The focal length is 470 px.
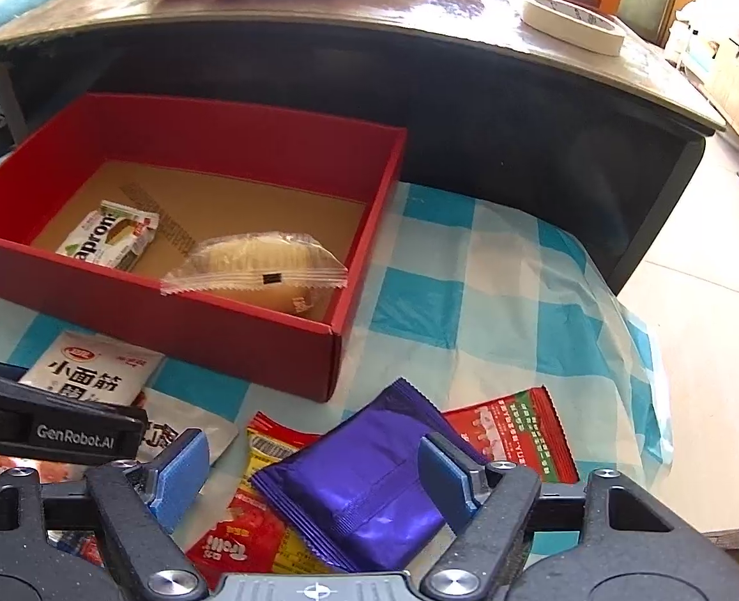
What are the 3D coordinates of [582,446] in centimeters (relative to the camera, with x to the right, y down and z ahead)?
(12.6, 8.2, 25.0)

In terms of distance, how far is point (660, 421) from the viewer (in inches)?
11.94

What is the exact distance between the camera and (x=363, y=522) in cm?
18.5

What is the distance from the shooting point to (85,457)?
0.148 meters

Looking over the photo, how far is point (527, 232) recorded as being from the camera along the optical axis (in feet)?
1.174

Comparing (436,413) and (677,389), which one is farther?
(677,389)

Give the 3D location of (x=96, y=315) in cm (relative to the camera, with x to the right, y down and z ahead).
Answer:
(-16.2, 0.7, 25.2)

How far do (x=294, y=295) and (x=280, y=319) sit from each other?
0.95 inches

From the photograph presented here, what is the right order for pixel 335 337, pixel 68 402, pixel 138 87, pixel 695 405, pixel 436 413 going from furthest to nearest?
1. pixel 695 405
2. pixel 138 87
3. pixel 436 413
4. pixel 335 337
5. pixel 68 402

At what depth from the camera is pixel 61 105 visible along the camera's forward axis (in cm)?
35.0

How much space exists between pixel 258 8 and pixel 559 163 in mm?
253

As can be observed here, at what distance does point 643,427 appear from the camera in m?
0.276

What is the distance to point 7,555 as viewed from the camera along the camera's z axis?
0.047 meters

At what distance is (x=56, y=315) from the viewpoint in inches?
10.48

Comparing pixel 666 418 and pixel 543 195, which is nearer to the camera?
pixel 666 418

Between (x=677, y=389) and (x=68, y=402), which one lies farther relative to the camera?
(x=677, y=389)

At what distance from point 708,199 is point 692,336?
0.574 meters

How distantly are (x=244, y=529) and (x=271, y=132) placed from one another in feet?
0.902

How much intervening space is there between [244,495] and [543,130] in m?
0.315

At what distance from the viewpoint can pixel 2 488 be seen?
0.064m

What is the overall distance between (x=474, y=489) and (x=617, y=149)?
0.332 m

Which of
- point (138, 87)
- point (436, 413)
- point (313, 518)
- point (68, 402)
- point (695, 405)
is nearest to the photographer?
point (68, 402)

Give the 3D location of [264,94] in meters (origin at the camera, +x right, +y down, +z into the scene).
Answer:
(-0.077, -0.159, 0.337)
